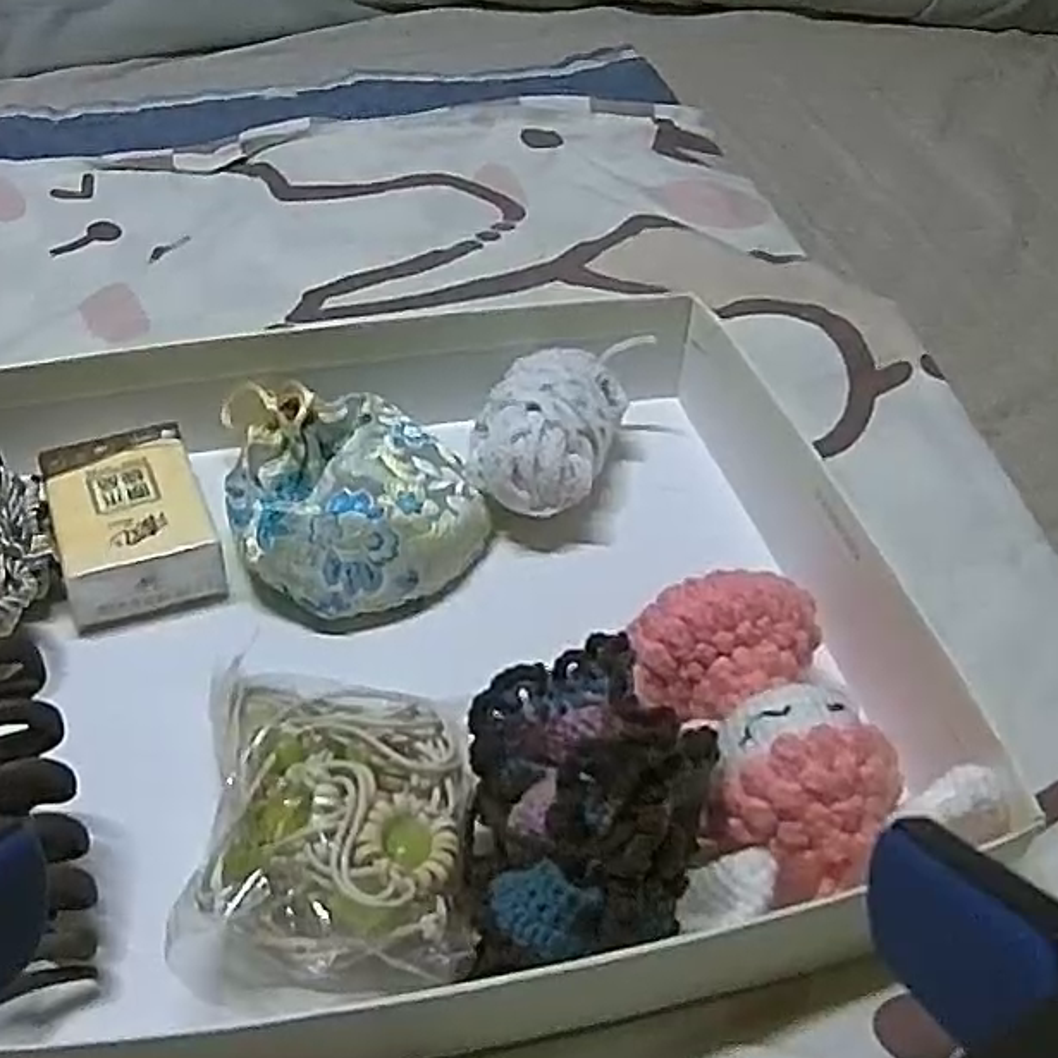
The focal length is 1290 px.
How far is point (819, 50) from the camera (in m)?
0.873
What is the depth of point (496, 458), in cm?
44.4
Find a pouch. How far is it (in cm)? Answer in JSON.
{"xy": [356, 508], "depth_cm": 42.2}
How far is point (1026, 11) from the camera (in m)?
0.946
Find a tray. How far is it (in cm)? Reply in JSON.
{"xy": [838, 508], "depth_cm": 41.5}
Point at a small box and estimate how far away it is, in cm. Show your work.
Position in the image: (133, 529)
Endpoints: (56, 544), (208, 510)
Apparent size = √((208 - 56)² + (544 - 510)²) = 156 px
Actual size ≈ 5.3 cm
Distance = focal length · actual size / apparent size = 1290 · 5.3 / 156 = 43.8 cm
